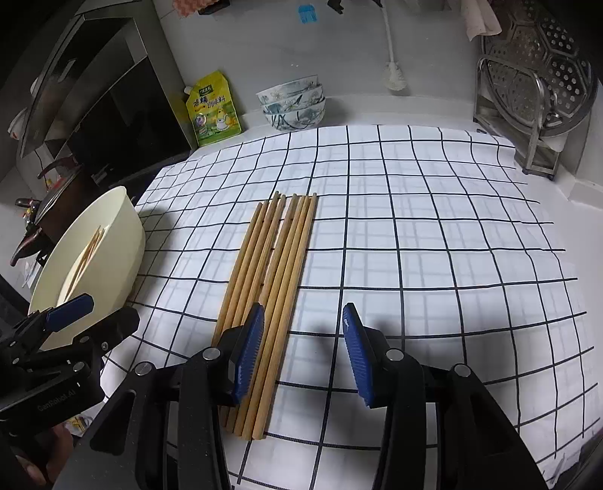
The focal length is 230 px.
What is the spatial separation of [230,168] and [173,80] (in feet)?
1.100

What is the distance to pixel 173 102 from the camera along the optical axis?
15.32 inches

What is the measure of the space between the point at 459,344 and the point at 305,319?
0.383 feet

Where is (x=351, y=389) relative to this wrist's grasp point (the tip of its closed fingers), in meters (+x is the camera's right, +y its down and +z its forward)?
(0.030, 0.049, 0.001)

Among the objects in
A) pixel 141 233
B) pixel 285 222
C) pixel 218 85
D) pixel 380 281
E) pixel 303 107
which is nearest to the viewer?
pixel 380 281

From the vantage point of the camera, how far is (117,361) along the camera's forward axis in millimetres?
169

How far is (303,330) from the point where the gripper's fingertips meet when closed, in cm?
3.9

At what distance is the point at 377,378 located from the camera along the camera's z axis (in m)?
0.068

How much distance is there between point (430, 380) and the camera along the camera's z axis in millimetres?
65

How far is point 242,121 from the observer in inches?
18.61

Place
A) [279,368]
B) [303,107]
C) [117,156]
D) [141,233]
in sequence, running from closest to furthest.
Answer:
[279,368] < [141,233] < [303,107] < [117,156]

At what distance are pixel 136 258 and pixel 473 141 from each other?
48.3 cm

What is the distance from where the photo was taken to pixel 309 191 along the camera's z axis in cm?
26.6

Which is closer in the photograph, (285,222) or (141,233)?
(285,222)

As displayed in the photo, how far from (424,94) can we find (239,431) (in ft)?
1.942

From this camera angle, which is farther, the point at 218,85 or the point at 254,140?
the point at 218,85

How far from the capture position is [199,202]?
0.312m

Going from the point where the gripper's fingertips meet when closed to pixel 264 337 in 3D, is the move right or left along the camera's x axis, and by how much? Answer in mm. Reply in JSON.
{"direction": "left", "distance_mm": 30}

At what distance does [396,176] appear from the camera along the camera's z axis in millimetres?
252

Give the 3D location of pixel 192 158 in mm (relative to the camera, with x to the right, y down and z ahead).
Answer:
(-257, -229, 462)

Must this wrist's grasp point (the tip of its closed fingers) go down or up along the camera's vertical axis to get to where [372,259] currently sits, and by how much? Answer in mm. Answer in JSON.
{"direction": "up", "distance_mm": 35}

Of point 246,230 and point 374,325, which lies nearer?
point 374,325

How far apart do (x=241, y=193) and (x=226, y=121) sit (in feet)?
0.964

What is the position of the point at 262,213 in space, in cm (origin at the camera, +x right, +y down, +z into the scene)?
(-4.5, -4.8, 25.4)

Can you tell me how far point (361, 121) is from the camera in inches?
15.25

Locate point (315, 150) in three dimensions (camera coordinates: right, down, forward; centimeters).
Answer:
(1.8, -15.9, 32.0)

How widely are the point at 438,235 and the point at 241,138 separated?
0.451 meters
